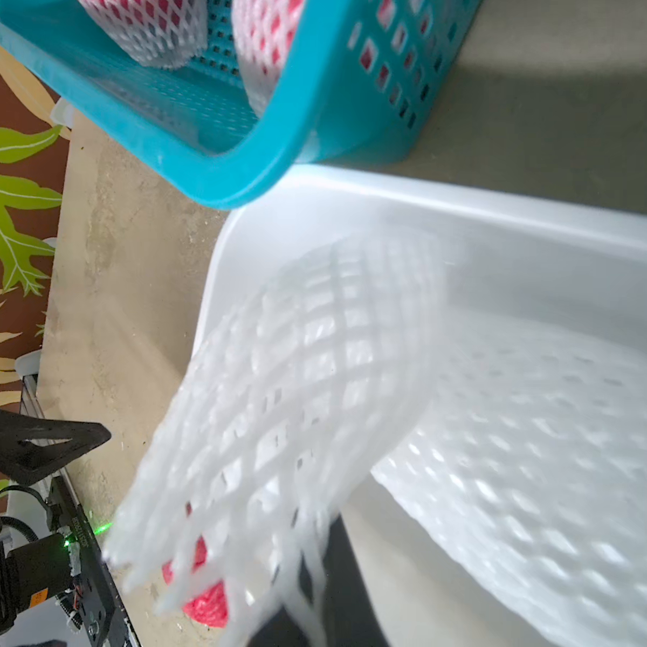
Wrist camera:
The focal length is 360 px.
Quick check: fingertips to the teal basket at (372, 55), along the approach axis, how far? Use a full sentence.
In the gripper's forward direction, the gap from the tips to the teal basket at (372, 55) measures 63 millimeters.
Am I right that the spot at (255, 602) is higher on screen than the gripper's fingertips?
No.
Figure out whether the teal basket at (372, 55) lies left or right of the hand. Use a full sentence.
To reach the teal basket at (372, 55), the hand has to go right.
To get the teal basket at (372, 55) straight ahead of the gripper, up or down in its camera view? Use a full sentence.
Pointing the TCP at the teal basket at (372, 55) means moving it in the image up.
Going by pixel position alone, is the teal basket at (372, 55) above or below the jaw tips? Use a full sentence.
In the image, the teal basket at (372, 55) is above the jaw tips.
